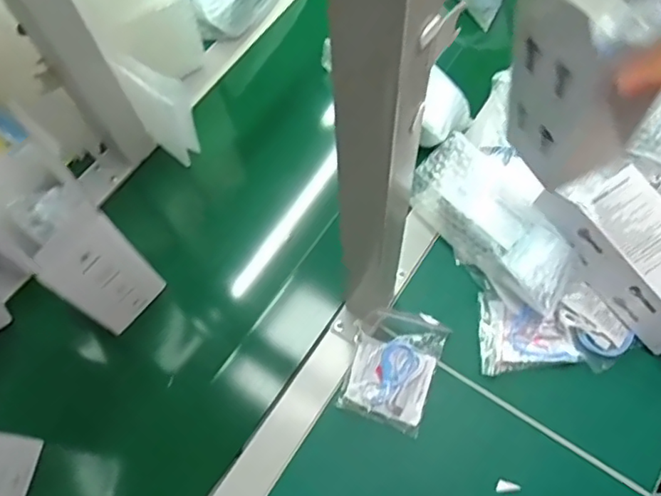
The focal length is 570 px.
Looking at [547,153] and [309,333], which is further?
[309,333]

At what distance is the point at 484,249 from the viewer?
22.94 inches

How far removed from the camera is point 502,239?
0.574 meters

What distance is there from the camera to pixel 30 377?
67.1 cm

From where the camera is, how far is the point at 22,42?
1.715ft

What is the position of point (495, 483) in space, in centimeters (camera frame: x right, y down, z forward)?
(15.4, 21.9, 52.4)

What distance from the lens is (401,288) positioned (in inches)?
23.54

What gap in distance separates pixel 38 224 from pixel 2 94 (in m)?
0.213

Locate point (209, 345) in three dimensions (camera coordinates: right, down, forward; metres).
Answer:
(-0.172, 0.140, 0.815)

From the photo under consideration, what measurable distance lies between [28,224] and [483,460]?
0.449 m

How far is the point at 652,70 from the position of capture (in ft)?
1.132

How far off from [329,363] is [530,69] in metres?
0.323

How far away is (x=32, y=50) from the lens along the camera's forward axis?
532 mm

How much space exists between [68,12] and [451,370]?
1.584 ft

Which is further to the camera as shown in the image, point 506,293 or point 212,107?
point 212,107

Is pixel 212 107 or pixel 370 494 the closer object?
pixel 370 494

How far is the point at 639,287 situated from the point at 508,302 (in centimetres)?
12.3

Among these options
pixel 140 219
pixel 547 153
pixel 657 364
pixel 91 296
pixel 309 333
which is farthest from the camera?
pixel 309 333

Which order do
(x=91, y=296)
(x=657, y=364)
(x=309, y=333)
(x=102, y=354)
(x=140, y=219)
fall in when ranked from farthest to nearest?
(x=309, y=333)
(x=140, y=219)
(x=102, y=354)
(x=657, y=364)
(x=91, y=296)

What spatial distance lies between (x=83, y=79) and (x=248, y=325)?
582mm

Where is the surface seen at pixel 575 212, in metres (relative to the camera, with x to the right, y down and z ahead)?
(0.239, -0.034, 0.545)

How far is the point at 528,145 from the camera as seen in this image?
18.47 inches

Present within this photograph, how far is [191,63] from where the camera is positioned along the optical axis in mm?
711
